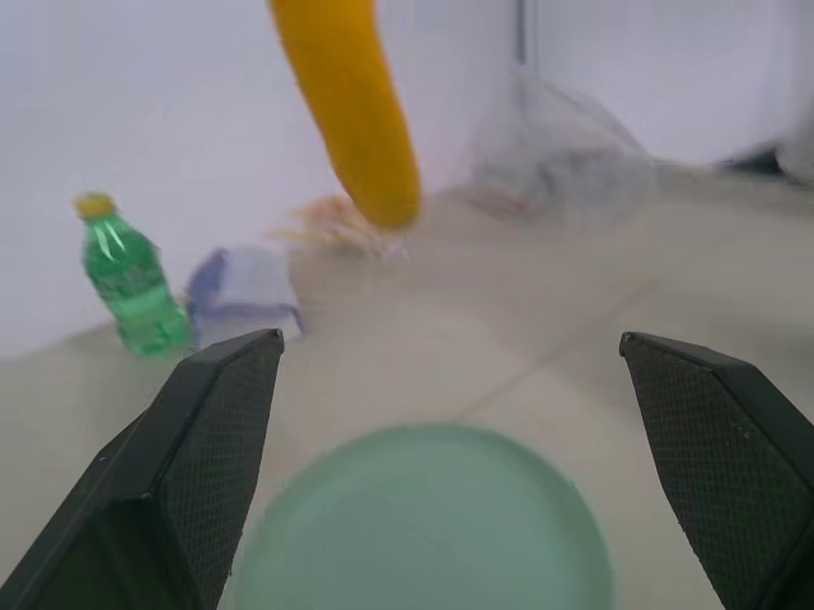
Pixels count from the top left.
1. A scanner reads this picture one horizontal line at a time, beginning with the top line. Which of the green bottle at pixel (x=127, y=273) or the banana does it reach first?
The banana.
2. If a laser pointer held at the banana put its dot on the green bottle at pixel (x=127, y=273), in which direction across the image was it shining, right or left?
Left.
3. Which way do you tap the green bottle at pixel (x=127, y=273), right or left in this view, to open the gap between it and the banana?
Left.
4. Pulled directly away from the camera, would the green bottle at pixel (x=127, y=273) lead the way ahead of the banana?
Yes.
